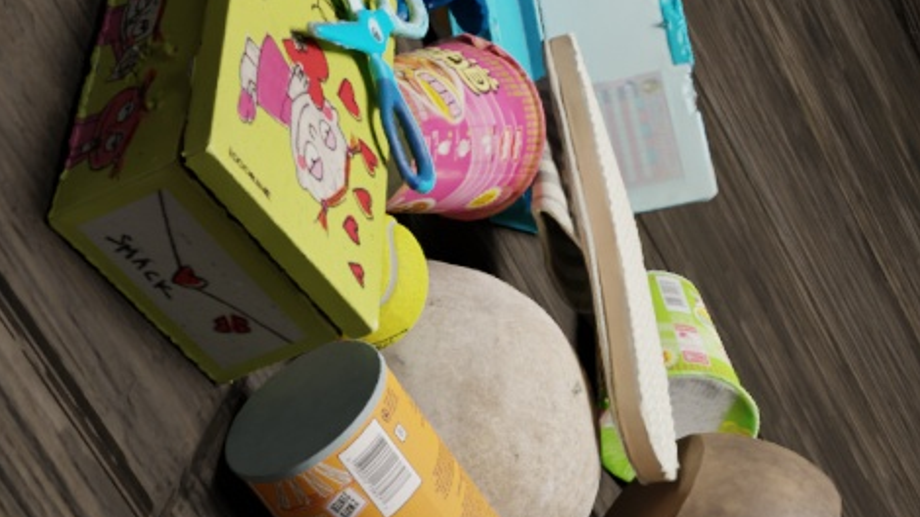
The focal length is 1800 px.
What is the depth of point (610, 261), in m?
0.932
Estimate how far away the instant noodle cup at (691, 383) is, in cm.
109.9
